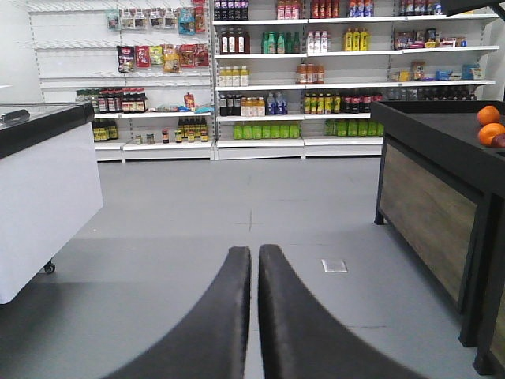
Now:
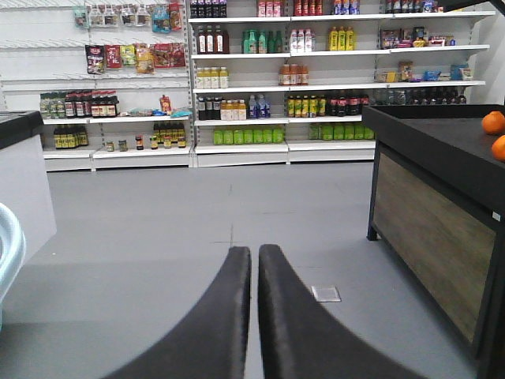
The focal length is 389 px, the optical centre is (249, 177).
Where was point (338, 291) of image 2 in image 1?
[346, 264]
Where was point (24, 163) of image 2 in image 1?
[81, 145]
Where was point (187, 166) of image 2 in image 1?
[209, 158]
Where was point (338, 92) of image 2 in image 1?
[353, 91]
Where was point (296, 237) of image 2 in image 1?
[309, 220]
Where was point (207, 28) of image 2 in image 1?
[229, 30]
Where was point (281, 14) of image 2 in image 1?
[299, 17]
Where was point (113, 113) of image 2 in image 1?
[141, 109]
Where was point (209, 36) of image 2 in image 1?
[231, 38]
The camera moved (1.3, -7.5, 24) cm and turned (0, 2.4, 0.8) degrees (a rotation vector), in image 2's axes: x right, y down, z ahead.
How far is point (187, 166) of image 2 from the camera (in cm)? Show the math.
Match in image 1: (209, 158)
Lens distortion: small
With the camera's turn undone = (209, 158) rotated by (0, -2.4, -0.8) degrees = (192, 159)
Parallax in y = 159 − 166 = -7 px, too small to triangulate
Depth by eye ≈ 372.4 cm
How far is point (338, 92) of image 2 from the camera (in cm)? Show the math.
Match in image 1: (353, 91)
Lens distortion: small
With the camera's turn undone = (353, 91) rotated by (0, -2.4, -0.8) degrees = (335, 91)
Parallax in x = 335 − 338 = -3 px, too small to triangulate
Depth by eye ≈ 382.8 cm
